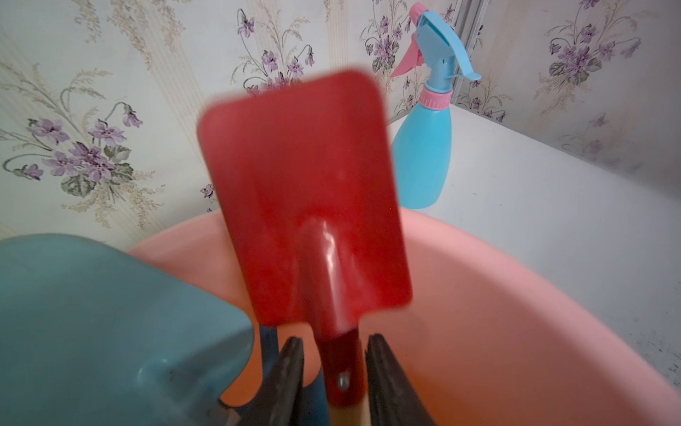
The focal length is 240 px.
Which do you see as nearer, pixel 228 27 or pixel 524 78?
pixel 228 27

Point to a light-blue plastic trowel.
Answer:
(103, 324)

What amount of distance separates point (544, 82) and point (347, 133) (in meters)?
0.600

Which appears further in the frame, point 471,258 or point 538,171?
point 538,171

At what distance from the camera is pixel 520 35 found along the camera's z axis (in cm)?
46.4

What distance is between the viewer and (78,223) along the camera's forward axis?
0.267 meters

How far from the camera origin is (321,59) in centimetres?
36.1

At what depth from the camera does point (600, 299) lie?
257mm

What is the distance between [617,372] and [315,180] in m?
0.099

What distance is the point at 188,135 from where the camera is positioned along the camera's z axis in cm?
29.5

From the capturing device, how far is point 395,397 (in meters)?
0.064

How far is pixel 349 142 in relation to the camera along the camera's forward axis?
0.271 feet

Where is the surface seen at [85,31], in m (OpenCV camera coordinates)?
(-0.216, -0.144, 0.205)

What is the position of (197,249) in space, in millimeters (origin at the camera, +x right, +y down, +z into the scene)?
(-58, 15, 100)

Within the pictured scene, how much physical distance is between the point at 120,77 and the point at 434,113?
0.316m

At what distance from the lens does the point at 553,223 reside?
32.3cm

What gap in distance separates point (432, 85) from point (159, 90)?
0.942 ft

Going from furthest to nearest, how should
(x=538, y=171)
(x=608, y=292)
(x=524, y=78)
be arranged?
(x=524, y=78) → (x=538, y=171) → (x=608, y=292)
